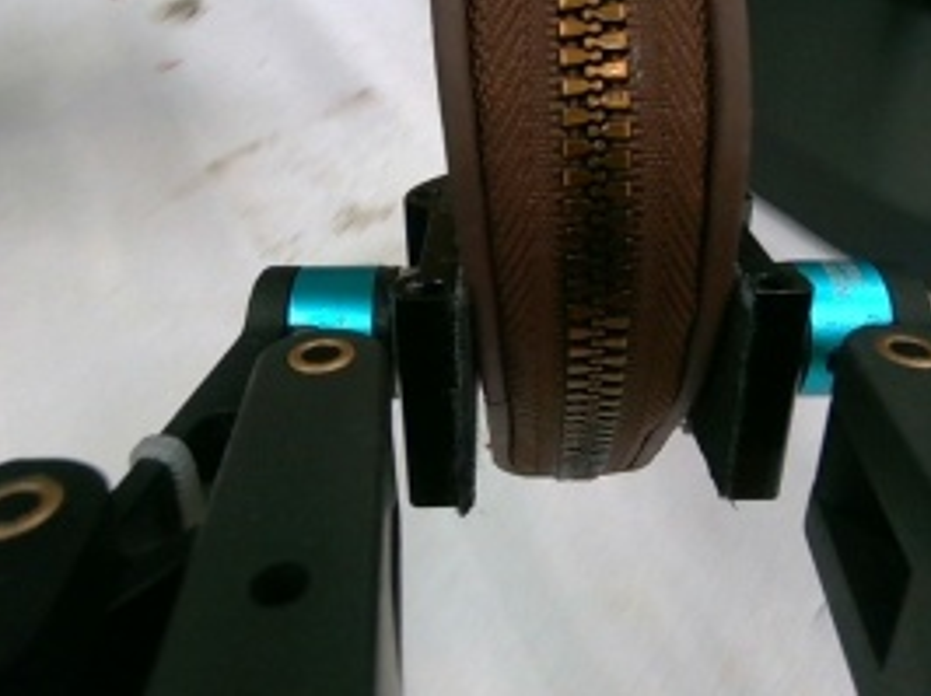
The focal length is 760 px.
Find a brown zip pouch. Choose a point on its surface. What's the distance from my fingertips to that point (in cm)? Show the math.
Where the fingertips would meet: at (570, 320), depth ≈ 11.2 cm
Brown zip pouch: at (589, 22), depth ≈ 7.6 cm
Ahead = object depth - fingertip depth = 7.6 - 11.2 = -3.6 cm
Right of the fingertips ≈ -0.1 cm
Down from the fingertips ≈ -3.2 cm
Distance = √(ahead² + right² + down²) = √((-3.6)² + (-0.1)² + (-3.2)²) = 4.8 cm
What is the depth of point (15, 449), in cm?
23.0
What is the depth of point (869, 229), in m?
0.221
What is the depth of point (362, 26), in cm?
36.5
